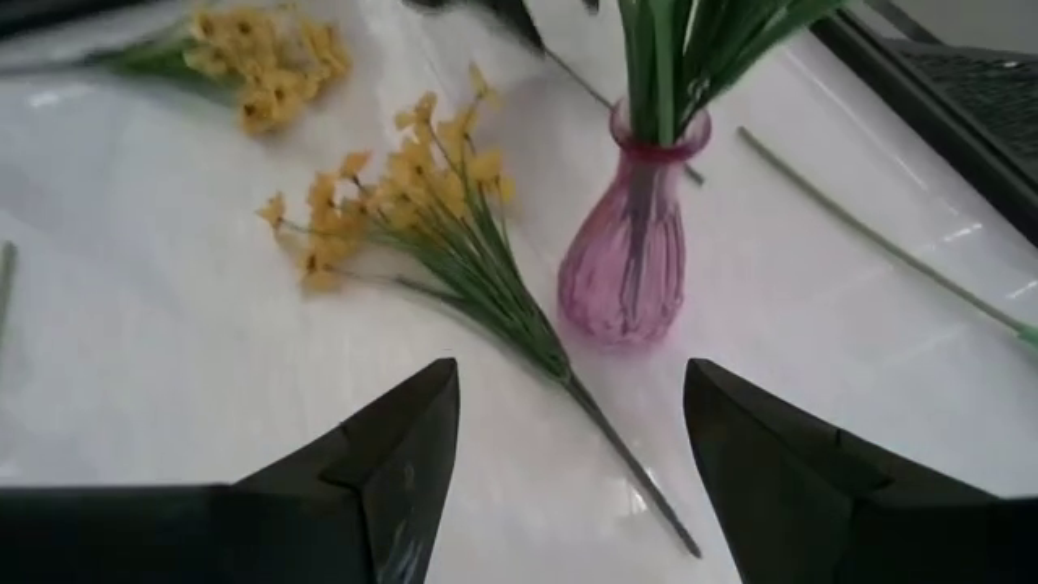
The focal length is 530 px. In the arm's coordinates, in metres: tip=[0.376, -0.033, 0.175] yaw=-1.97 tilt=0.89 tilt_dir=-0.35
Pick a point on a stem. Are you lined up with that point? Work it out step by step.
Stem: pixel (574, 386)
Where the gripper would land if it went straight down: (572, 507)
Gap right in the picture ≈ 0.004 m
Gap up in the picture ≈ 0.059 m
Picture right, in the arm's axes = (cos(yaw), sin(yaw)) = (cos(-1.97), sin(-1.97)) = (-0.389, -0.921)
Picture up, in the arm's axes = (-sin(yaw), cos(yaw)) = (0.921, -0.389)
Move = gap right * picture right + gap up * picture up = 0.004 * (-0.389, -0.921) + 0.059 * (0.921, -0.389) = (0.053, -0.027) m
New position = tip + move = (0.376, -0.033) + (0.053, -0.027) = (0.429, -0.060) m
Distance to move = sqrt(0.053^2 + (-0.027)^2) = 0.059 m
Lined up (within 0.02 m)? 0.059 >= 0.02, so no
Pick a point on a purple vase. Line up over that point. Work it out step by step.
Purple vase: pixel (621, 273)
Where the gripper would land if it went straight down: (572, 507)
Gap right in the picture ≈ 0.026 m
Gap up in the picture ≈ 0.088 m
Picture right, in the arm's axes = (cos(yaw), sin(yaw)) = (cos(-1.97), sin(-1.97)) = (-0.389, -0.921)
Picture up, in the arm's axes = (-sin(yaw), cos(yaw)) = (0.921, -0.389)
Move = gap right * picture right + gap up * picture up = 0.026 * (-0.389, -0.921) + 0.088 * (0.921, -0.389) = (0.071, -0.058) m
New position = tip + move = (0.376, -0.033) + (0.071, -0.058) = (0.447, -0.091) m
Distance to move = sqrt(0.071^2 + (-0.058)^2) = 0.092 m
Lined up to begin with (within 0.02 m)? 0.092 >= 0.02, so no
